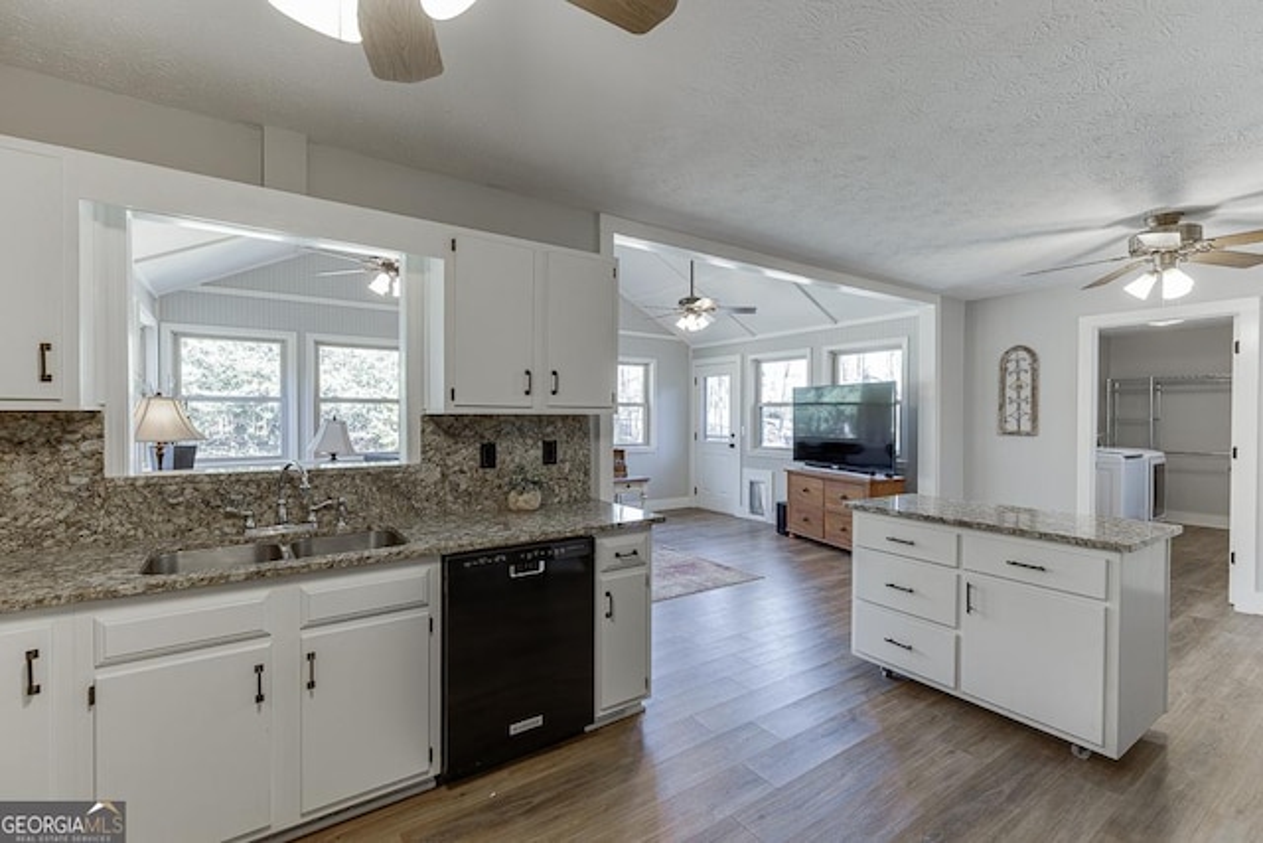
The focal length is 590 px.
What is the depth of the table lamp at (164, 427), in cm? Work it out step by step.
Edge pixels: (155, 392), (194, 443)
Real size ≈ 25.8 cm
Size in pixels = √((194 − 155)² + (443 − 392)²) = 64 px
Depth = focal length × real size ÷ size in pixels = 590 × 25.8 ÷ 64 = 237.8 cm
